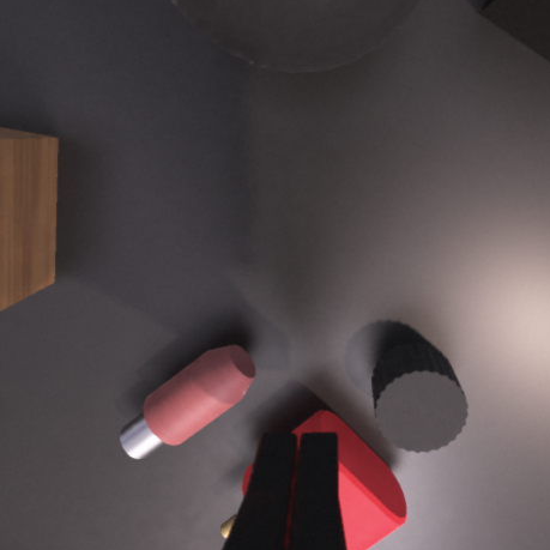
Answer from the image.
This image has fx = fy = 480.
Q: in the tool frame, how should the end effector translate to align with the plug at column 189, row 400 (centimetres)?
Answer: Slide 3.0cm to the left and 0.7cm up.
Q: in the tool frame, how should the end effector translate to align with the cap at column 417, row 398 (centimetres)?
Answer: Slide 3.0cm to the right and 0.8cm up.
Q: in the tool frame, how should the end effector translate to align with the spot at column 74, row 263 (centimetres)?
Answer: Slide 6.5cm to the left and 4.1cm up.
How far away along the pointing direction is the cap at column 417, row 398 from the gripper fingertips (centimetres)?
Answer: 1.1cm in the pointing direction.
